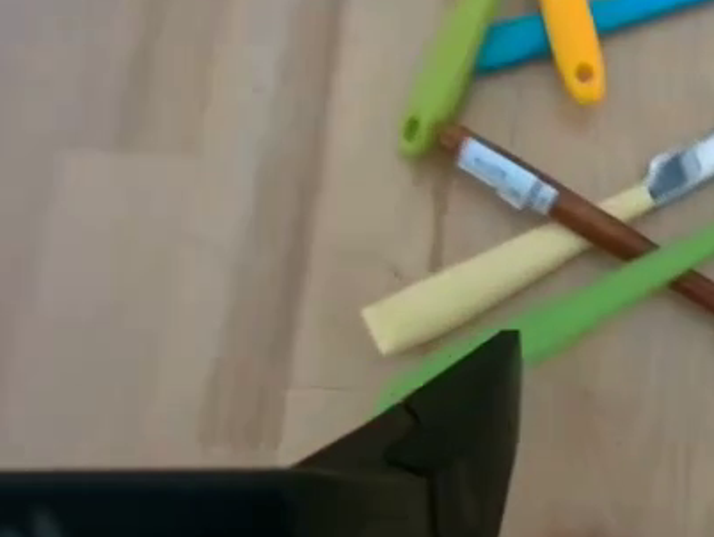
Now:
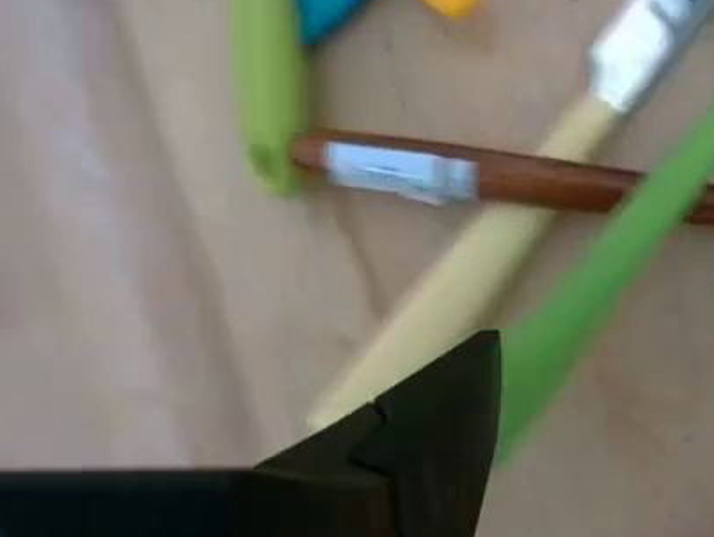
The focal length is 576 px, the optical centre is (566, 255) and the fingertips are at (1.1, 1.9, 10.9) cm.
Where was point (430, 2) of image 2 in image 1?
[568, 86]
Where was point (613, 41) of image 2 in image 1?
[668, 161]
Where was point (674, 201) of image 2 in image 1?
[668, 272]
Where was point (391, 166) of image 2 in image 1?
[503, 170]
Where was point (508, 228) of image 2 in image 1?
[554, 243]
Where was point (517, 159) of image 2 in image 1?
[584, 203]
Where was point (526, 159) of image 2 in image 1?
[589, 205]
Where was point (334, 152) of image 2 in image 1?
[468, 144]
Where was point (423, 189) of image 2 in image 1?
[516, 194]
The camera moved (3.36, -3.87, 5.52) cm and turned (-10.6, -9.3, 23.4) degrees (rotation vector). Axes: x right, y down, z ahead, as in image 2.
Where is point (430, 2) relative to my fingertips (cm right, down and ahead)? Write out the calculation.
In image 1: (568, 86)
Lens distortion: small
Corrected for the turn = (568, 86) rotated by (10.6, 9.3, -23.4) degrees = (568, -41)
Parallax in x = 568 - 430 = 138 px
Pixels from centre = 568 - 566 = 2 px
Depth = (focal length * move right - pixels from centre * move ahead) / parallax = (576 * 3.36 - 2 * 5.52) / 138 = (1935.36 - 11.04) / 138 = 1924.32 / 138 = 13.9 cm
Right of the camera = (x - centre x) * depth / focal length = (430 - 566) * 13.9 / 576 = -3.3 cm
Down from the camera = (y - centre y) * depth / focal length = (2 - 255) * 13.9 / 576 = -6.1 cm
From the fingertips = (right, down, depth) - fingertips = (-3.3, -6.1, 13.9) - (1.1, 1.9, 10.9) = (-4.4, -8.0, 3.0) cm
Between the fingers? no
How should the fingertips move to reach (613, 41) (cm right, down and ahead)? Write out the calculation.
In image 1: (668, 161)
Lens distortion: small
Corrected for the turn = (668, 161) rotated by (10.6, 9.3, -23.4) degrees = (700, -13)
Parallax in x = 700 - 613 = 87 px
Pixels from centre = 700 - 566 = 134 px
Depth = (focal length * move right - pixels from centre * move ahead) / parallax = (576 * 3.36 - 134 * 5.52) / 87 = (1935.36 - 739.68) / 87 = 1195.68 / 87 = 13.7 cm
Right of the camera = (x - centre x) * depth / focal length = (613 - 566) * 13.7 / 576 = 1.1 cm
Down from the camera = (y - centre y) * depth / focal length = (41 - 255) * 13.7 / 576 = -5.1 cm
From the fingertips = (right, down, depth) - fingertips = (1.1, -5.1, 13.7) - (1.1, 1.9, 10.9) = (0.0, -7.0, 2.8) cm
Between the fingers? no
